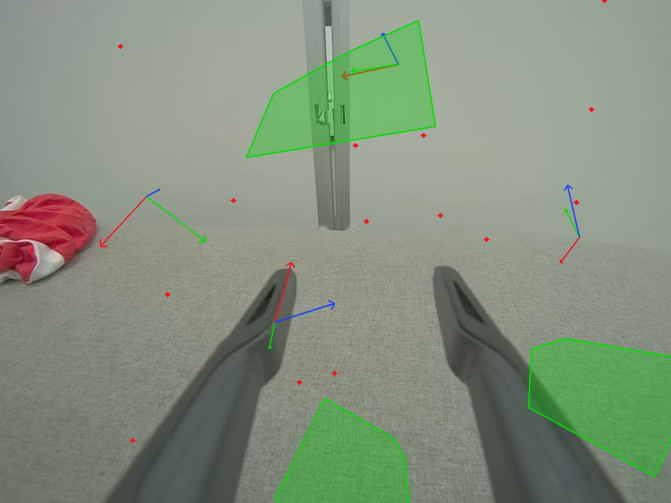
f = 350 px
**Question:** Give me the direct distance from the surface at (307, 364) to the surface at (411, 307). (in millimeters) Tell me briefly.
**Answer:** Roughly 111 millimetres in a straight line.

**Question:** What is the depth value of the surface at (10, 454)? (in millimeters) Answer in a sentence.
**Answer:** Its depth is about 212 millimetres.

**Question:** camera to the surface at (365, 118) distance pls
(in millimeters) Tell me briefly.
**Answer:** 684 millimetres or so.

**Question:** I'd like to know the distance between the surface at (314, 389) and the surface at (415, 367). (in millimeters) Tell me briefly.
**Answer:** 76 millimetres

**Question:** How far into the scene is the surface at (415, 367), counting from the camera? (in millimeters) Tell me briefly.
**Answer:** Around 255 millimetres.

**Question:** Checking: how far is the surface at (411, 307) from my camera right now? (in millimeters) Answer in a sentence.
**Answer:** I'd estimate 315 millimetres.

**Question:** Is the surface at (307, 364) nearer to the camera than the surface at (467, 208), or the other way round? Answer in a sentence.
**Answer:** The nearer one is the surface at (307, 364).

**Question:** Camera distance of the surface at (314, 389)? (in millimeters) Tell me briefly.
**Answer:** 242 millimetres or so.

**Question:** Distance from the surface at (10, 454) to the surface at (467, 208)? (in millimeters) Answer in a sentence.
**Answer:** It's about 745 millimetres.

